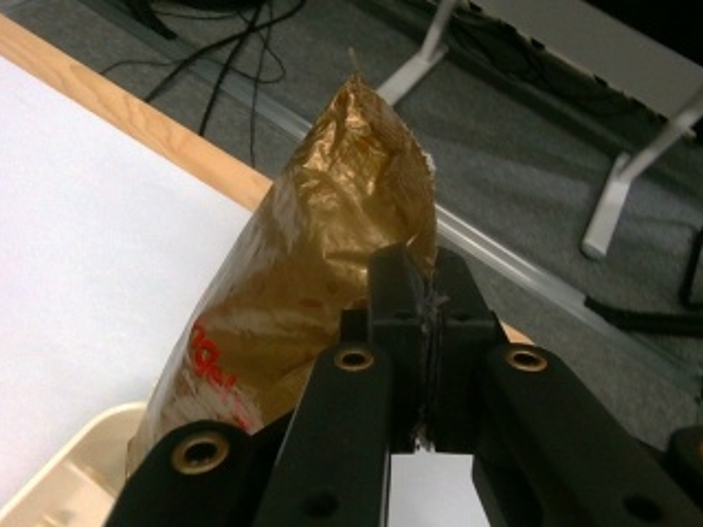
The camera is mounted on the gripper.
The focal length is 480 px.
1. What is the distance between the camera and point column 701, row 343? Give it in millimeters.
Close to 1283 mm.
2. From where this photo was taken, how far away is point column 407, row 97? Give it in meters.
Close to 1.513 m.
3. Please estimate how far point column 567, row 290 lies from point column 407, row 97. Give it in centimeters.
It's about 76.5 cm.
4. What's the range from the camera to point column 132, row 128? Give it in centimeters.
Close to 40.1 cm.
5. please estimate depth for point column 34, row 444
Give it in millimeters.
Roughly 258 mm.
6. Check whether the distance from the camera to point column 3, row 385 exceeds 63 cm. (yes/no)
no
